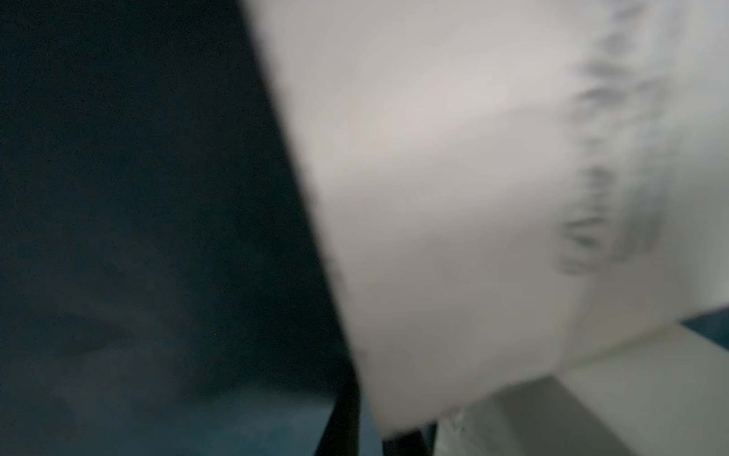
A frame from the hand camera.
* **the surface at (238, 308) depth value:** 7.3 centimeters
* **range to the surface at (239, 252):** 6.8 centimeters
* **point-to-point distance the surface at (86, 390)–the surface at (238, 308):** 3.9 centimeters
* **closer one (the surface at (304, 432), the surface at (103, 378)):** the surface at (103, 378)
* **estimated depth of the surface at (86, 390):** 7.2 centimeters
* **the surface at (69, 335) z-depth:** 6.6 centimeters
* **the surface at (167, 409) distance to camera:** 8.0 centimeters
* **the surface at (304, 432) to the surface at (239, 252) straight line:** 6.2 centimeters
